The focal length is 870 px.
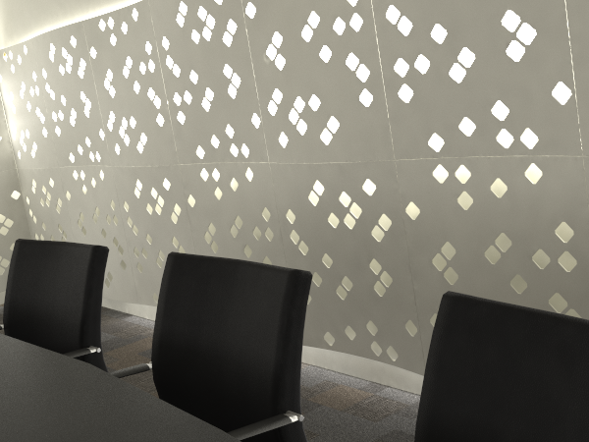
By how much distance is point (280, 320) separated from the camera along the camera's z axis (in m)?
1.39

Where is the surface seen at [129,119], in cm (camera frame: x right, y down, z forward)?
(-70, -43, 363)

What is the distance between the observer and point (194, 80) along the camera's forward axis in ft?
10.9

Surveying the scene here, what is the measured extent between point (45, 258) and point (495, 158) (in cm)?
115

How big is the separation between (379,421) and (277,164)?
892 mm

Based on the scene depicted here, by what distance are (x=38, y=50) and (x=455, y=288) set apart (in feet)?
8.69

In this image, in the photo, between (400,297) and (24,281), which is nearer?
(24,281)

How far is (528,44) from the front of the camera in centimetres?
206

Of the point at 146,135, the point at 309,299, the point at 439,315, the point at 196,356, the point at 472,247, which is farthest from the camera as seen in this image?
the point at 146,135

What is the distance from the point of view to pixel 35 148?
471cm

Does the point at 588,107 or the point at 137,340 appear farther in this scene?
the point at 137,340

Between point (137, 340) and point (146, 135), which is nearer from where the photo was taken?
point (146, 135)

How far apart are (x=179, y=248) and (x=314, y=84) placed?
119 cm

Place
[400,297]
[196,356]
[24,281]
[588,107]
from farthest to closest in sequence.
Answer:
1. [400,297]
2. [24,281]
3. [588,107]
4. [196,356]

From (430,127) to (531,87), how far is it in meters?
0.35

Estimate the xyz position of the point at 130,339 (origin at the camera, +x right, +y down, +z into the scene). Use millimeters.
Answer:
(-731, 525, 3837)

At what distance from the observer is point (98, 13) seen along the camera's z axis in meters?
3.78

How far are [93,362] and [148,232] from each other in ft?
6.13

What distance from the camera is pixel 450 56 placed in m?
2.24

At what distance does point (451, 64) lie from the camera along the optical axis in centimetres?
225

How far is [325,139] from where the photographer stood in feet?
9.19

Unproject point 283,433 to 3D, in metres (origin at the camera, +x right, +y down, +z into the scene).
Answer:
(-0.02, 0.33, 1.38)

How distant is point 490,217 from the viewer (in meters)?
2.28
